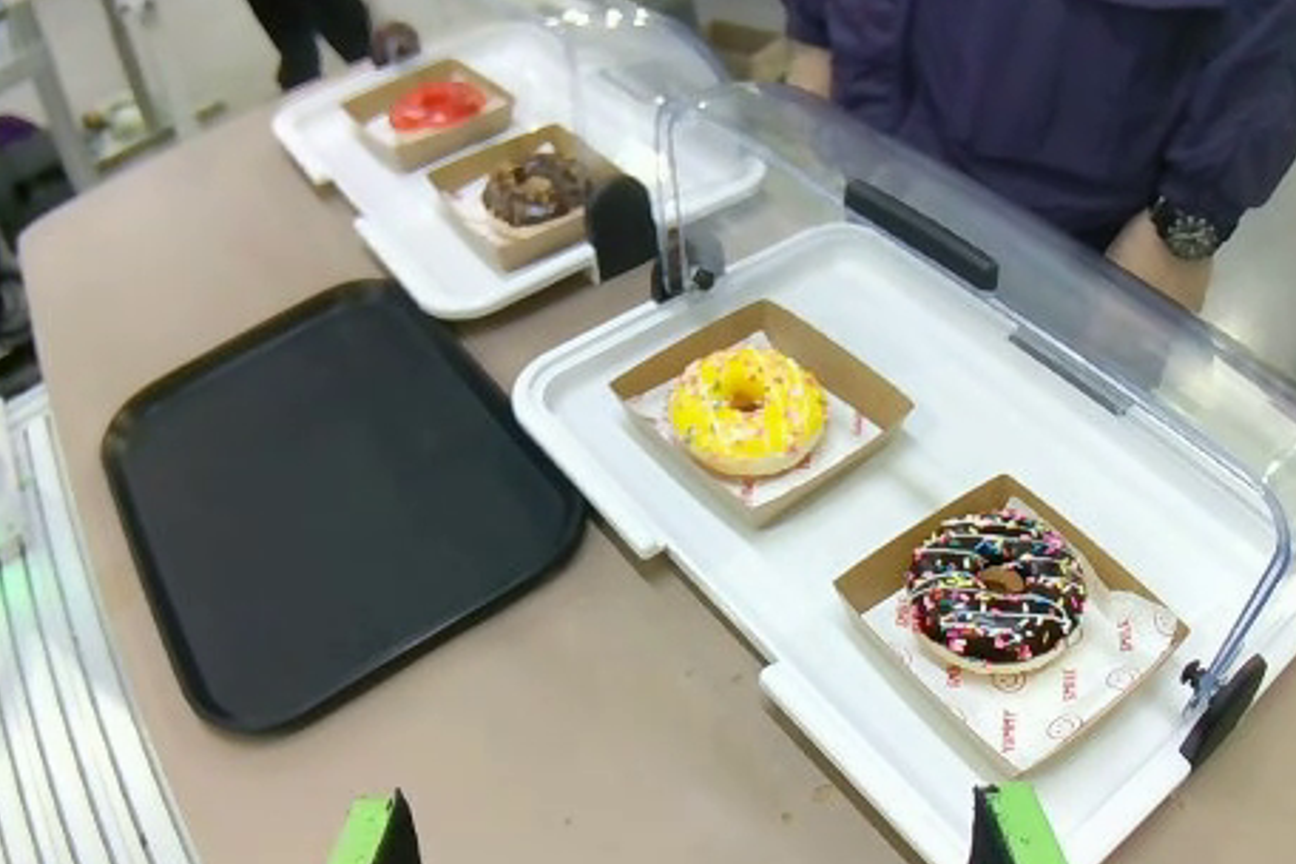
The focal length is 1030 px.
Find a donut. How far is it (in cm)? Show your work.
Location: (996, 584)
Opposite edges: (911, 607), (1085, 578)
Apparent size = sqrt((1085 - 911)^2 + (607 - 578)^2) = 176 px
Physical size: about 9.2 cm
Depth = focal length * physical size / apparent size = 1030 * 9.2 / 176 = 53.8 cm
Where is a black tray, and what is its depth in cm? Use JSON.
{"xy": [333, 490], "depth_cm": 62.1}
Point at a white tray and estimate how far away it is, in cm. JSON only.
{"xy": [1109, 470], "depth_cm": 60.8}
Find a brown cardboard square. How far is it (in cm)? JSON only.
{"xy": [837, 368], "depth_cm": 64.9}
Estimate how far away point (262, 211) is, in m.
0.846
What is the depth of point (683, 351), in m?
0.655
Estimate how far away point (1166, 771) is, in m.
0.448
